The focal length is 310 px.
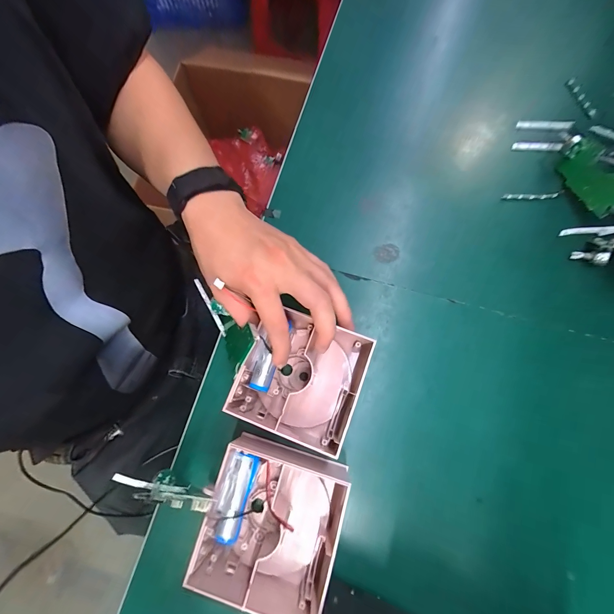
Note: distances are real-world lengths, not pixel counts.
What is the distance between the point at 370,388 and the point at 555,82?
423mm

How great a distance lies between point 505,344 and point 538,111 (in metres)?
0.34

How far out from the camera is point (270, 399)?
28.7 cm

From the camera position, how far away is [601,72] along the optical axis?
34.8 centimetres

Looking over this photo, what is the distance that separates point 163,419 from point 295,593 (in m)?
0.27

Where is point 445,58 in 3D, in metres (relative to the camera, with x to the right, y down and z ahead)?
(0.197, -0.353, 0.433)

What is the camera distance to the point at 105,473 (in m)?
0.42

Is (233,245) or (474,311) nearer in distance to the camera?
(233,245)

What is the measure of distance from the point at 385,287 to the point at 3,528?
130.5 centimetres

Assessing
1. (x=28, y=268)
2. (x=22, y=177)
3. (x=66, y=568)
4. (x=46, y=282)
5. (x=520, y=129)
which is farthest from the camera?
(x=66, y=568)

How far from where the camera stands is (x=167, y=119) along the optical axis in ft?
0.98

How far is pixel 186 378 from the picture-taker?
0.44 m

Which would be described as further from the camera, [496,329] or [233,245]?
[496,329]

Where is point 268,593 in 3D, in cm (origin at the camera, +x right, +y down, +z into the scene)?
(-3.2, 23.3, 24.8)

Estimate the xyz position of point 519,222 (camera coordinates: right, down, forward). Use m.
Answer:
(0.231, -0.091, 0.332)

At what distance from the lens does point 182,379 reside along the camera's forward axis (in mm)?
443

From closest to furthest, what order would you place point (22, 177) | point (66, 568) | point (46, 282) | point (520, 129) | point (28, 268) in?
point (22, 177) → point (28, 268) → point (46, 282) → point (520, 129) → point (66, 568)

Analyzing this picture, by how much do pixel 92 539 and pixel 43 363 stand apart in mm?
1068

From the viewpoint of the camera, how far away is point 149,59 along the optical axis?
30.9cm

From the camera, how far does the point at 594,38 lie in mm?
303

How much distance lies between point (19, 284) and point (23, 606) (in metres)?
1.16

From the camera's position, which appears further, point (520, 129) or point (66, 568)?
point (66, 568)

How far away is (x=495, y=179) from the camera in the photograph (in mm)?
353
